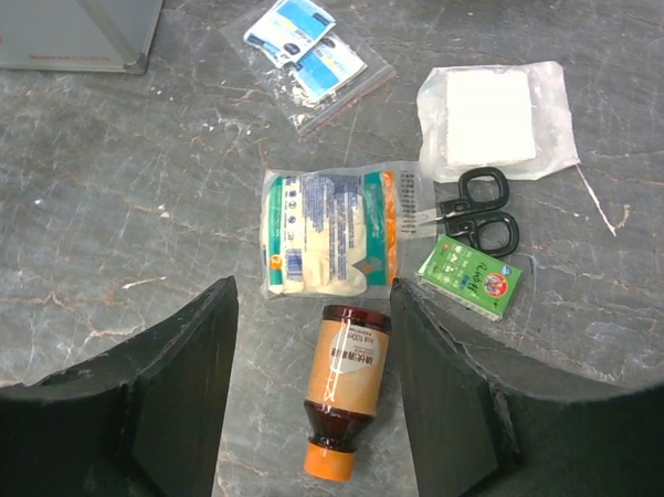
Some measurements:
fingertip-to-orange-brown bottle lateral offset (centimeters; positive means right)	+1.5
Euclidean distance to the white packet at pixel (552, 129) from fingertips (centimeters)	27.7
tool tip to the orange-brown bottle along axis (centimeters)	1.6
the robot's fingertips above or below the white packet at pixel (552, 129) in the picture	below
